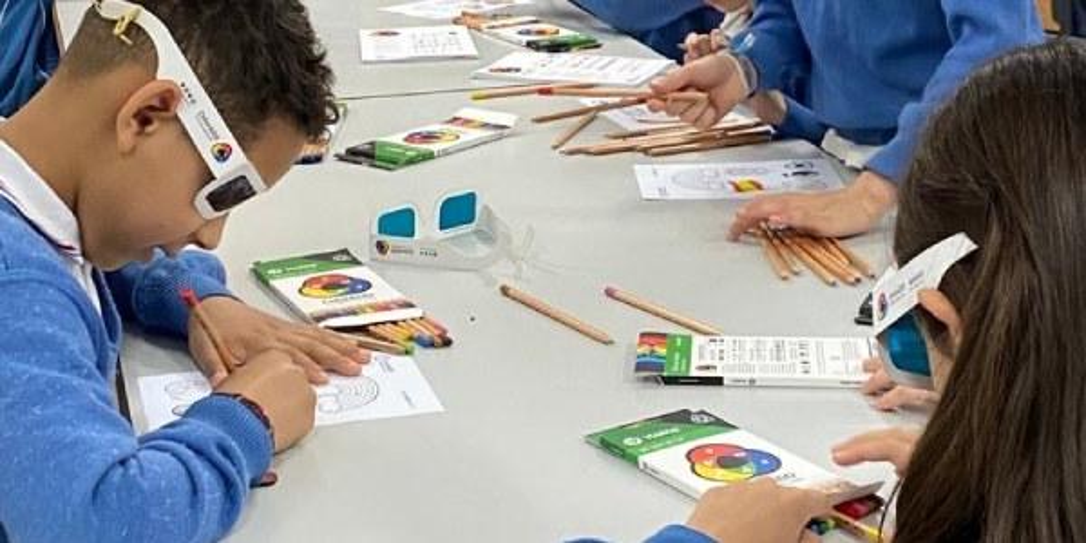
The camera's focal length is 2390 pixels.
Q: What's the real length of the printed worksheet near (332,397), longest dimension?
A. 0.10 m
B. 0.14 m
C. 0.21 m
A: C
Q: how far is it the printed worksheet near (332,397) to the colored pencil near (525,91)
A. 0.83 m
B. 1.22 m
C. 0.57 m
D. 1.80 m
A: A
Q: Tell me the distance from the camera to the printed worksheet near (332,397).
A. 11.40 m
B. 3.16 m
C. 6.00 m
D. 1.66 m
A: D
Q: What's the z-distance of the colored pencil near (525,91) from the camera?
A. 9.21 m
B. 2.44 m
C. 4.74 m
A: B
